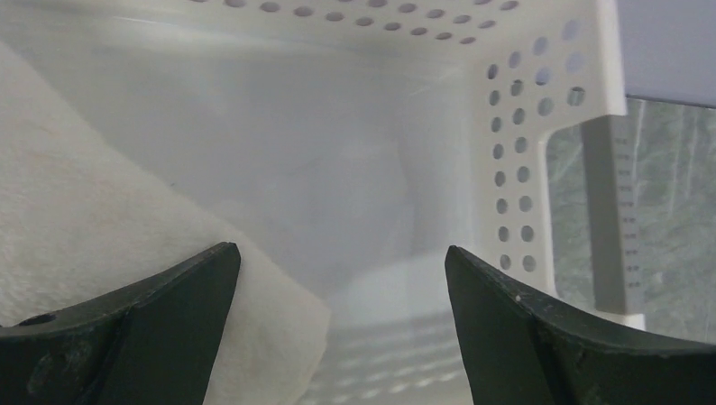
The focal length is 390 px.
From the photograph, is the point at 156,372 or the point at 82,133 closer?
the point at 156,372

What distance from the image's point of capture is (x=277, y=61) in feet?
0.613

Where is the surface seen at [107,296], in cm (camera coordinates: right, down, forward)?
(-6.0, 2.3, 9.3)

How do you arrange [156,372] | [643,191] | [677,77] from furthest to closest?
[677,77], [643,191], [156,372]

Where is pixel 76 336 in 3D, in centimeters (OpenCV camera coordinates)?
(-4.7, 2.3, 6.4)

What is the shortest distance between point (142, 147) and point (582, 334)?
0.170m

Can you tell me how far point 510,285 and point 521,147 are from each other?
0.115 metres

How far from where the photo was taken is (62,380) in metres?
0.061

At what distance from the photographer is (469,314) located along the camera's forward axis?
0.119 metres

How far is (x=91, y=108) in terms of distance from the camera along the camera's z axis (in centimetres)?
15.9

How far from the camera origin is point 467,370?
12.1cm

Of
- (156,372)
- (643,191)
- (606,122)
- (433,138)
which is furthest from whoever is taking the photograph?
(643,191)

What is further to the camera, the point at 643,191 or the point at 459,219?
the point at 643,191

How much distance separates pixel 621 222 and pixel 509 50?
0.333 feet

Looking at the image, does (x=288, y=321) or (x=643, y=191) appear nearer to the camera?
(x=288, y=321)

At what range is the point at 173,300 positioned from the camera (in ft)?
0.320

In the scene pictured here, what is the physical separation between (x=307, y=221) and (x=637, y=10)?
29.4 centimetres

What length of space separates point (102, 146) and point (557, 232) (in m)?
0.252

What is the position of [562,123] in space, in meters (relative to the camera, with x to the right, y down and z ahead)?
(0.091, -0.035, 0.172)

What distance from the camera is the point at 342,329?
0.190 metres

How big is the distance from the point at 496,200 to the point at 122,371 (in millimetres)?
181

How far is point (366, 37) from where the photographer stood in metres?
0.190

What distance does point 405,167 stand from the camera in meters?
0.208
